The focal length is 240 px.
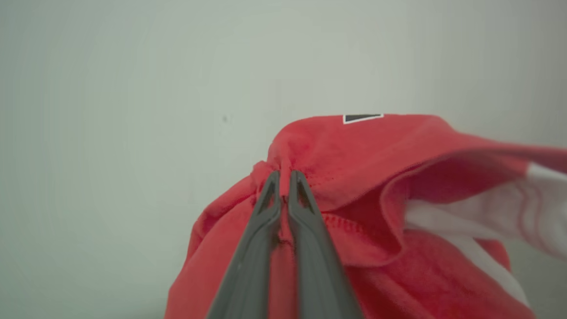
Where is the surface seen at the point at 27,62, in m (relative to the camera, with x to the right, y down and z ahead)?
(-0.368, -0.140, 0.322)

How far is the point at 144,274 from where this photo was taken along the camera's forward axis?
0.459 meters

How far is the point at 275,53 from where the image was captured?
43.4 centimetres

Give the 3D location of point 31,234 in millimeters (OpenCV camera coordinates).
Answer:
(-457, 135, 395)

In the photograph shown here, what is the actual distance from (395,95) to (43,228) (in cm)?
72.7

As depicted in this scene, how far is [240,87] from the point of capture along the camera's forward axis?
434 mm

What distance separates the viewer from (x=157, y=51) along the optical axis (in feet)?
1.252

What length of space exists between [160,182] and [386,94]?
1.582ft

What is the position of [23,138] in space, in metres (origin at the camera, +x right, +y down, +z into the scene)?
(-0.423, -0.035, 0.363)

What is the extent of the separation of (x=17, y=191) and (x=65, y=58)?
248 millimetres

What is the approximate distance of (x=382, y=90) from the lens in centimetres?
49.6

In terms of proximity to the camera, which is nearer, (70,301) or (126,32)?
(126,32)

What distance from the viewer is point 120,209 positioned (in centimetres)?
42.7

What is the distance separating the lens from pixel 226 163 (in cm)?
45.8

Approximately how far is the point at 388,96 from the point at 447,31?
0.630 feet

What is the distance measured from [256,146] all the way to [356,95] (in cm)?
22.6

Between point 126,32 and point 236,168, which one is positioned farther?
point 236,168

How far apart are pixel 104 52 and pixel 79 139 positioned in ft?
0.493

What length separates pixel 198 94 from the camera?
42.2cm

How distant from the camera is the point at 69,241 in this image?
41.4 centimetres
